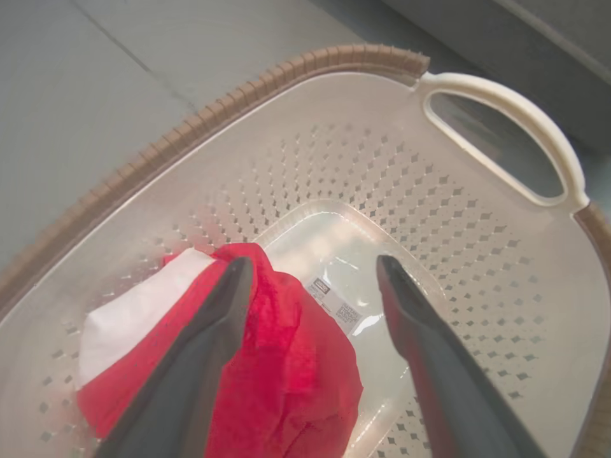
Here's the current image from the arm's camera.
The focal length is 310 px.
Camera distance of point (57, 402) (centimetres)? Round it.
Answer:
I'd say 18 centimetres.
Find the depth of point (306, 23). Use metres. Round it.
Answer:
It's roughly 0.44 metres from the lens.
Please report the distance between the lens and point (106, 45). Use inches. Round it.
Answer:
I'd say 15 inches.
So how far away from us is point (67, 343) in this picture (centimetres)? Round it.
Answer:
19 centimetres or so.
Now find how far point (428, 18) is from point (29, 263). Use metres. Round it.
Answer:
0.40 metres or so.
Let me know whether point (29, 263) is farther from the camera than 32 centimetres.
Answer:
no
